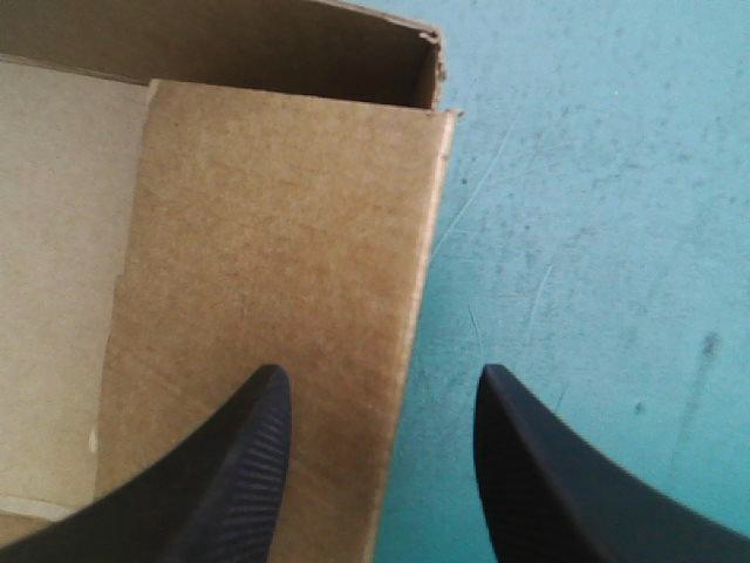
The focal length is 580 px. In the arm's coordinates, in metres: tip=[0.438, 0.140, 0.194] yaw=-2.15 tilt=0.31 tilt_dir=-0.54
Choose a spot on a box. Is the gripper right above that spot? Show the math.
Box: pixel (223, 167)
Spot straight below the gripper: (380, 406)
Error right in the image ~ -0.043 m
Error up in the image ~ 0.052 m
Image right, in the arm's axes = (cos(yaw), sin(yaw)) = (cos(-2.15), sin(-2.15)) = (-0.547, -0.837)
Image up, in the arm's axes = (-sin(yaw), cos(yaw)) = (0.837, -0.547)
Move = error right * image right + error up * image up = -0.043 * (-0.547, -0.837) + 0.052 * (0.837, -0.547) = (0.067, 0.008) m
Goal = tip + move = (0.438, 0.140) + (0.067, 0.008) = (0.505, 0.148) m
Length of the move = sqrt(0.067**2 + 0.008**2) = 0.067 m
Lined up (within 0.02 m)? 0.067 >= 0.02, so no
